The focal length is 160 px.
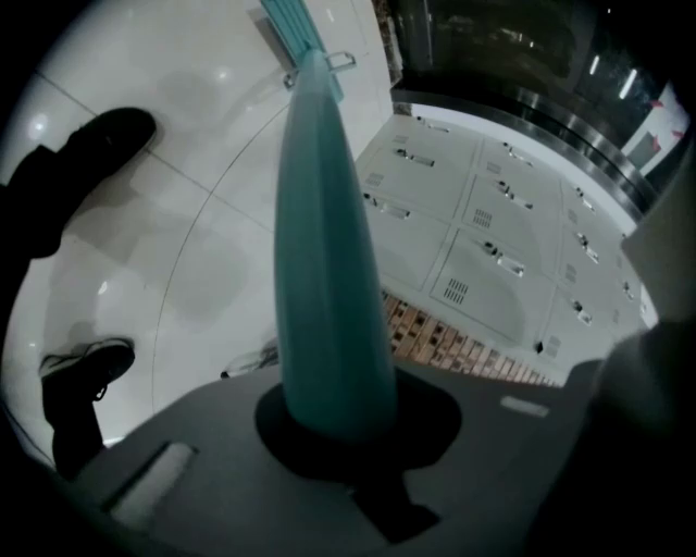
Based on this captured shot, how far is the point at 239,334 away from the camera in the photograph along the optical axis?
1.631 feet

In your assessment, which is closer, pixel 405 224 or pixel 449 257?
pixel 449 257

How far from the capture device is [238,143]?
0.247m

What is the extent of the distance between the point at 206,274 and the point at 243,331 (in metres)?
0.265

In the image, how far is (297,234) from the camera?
0.072 metres

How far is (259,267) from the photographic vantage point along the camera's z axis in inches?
17.80

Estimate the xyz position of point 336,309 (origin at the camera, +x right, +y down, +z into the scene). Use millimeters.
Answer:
(-5, 13, 64)

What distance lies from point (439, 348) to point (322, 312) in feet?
2.742

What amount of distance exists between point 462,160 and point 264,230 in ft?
2.370

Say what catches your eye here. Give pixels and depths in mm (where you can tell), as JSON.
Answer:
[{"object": "dark shoe", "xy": [102, 143]}, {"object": "long teal handle", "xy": [325, 272], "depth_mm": 67}]

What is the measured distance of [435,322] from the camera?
0.719 m

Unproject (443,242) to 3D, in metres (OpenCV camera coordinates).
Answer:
(0.273, -0.099, 0.432)

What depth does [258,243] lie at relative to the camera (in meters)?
0.413

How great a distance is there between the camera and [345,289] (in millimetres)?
66

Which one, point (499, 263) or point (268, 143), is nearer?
point (268, 143)

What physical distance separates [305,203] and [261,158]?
38.0cm

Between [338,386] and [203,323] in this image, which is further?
[203,323]

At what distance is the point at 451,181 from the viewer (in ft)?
1.505
